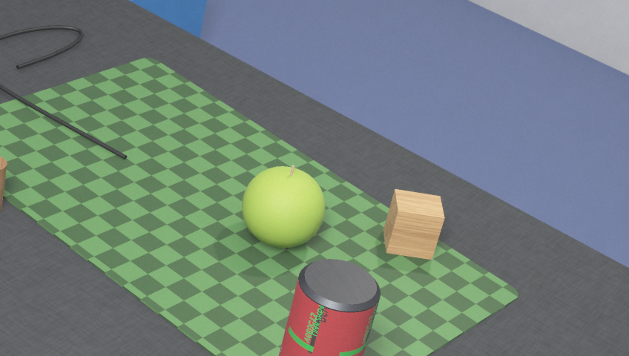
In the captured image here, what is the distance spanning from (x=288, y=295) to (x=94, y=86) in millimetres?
379

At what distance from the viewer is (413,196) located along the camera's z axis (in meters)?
1.435

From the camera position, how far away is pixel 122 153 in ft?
4.838

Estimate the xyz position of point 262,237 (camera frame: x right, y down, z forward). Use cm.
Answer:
(-4.8, 5.5, 137.7)

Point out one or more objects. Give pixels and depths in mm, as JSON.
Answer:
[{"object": "block", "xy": [413, 224], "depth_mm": 1416}]

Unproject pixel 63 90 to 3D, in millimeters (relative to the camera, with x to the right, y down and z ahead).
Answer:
(-264, -92, 1563)

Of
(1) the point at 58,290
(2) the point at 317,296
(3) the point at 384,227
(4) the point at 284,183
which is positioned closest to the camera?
(2) the point at 317,296

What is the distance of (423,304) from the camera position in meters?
1.373

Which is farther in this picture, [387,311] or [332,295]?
[387,311]

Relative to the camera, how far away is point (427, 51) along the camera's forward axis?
143.48 inches

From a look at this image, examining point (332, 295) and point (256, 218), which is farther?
point (256, 218)

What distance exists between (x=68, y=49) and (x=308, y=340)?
0.607 metres

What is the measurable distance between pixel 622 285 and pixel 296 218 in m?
0.348

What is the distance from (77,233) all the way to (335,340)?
31.5 cm

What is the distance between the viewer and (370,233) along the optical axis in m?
1.455

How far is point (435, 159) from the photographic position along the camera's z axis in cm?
320.7

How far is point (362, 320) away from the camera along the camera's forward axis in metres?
1.152

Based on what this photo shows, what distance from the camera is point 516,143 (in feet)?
10.971
